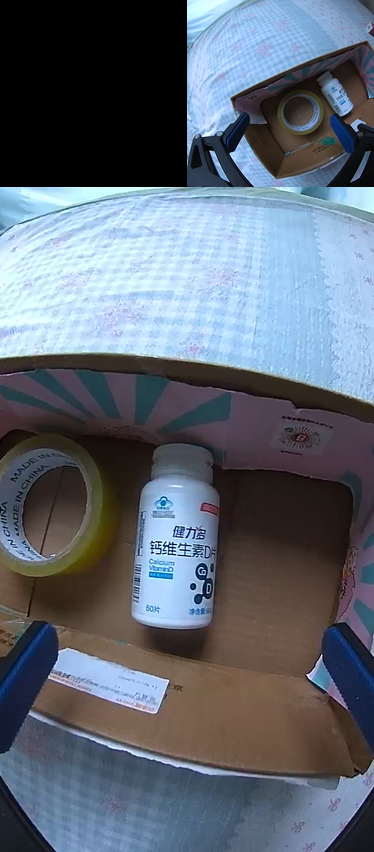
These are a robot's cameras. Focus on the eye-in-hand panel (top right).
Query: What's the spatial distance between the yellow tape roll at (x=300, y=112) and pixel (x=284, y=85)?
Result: 0.078 meters
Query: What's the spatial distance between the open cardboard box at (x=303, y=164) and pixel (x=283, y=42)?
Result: 0.305 meters
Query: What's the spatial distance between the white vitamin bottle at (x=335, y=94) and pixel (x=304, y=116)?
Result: 0.086 meters
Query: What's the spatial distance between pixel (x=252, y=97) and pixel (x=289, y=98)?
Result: 0.073 meters
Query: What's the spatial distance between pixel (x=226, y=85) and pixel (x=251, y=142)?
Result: 0.195 meters
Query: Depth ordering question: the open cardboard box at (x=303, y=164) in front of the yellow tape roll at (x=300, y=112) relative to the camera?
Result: Yes
